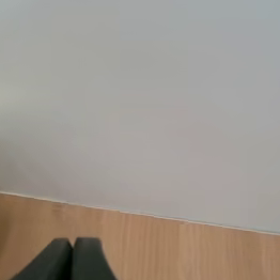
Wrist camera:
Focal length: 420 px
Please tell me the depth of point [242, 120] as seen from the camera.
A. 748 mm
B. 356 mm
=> B
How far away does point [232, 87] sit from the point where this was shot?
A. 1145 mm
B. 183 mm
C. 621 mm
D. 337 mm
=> D
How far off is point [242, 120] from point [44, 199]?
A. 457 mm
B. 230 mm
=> B
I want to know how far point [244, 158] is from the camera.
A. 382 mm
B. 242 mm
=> A
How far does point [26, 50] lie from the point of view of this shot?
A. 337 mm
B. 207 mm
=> A
